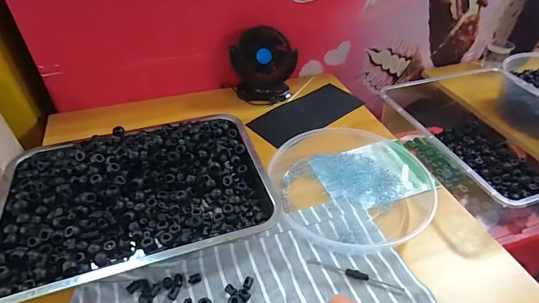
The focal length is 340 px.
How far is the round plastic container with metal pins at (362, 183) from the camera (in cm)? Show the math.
Edges: (272, 184), (436, 185)
Real size ≈ 25.3 cm
Size in the image = √((436 - 272)² + (185 - 184)²) = 164 px
Depth = focal length · real size / size in the image = 340 · 25.3 / 164 = 52.5 cm
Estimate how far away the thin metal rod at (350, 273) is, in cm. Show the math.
Edges: (312, 260), (404, 290)
Real size ≈ 11.6 cm
Size in the image = √((404 - 312)² + (290 - 260)²) = 97 px
Depth = focal length · real size / size in the image = 340 · 11.6 / 97 = 40.7 cm
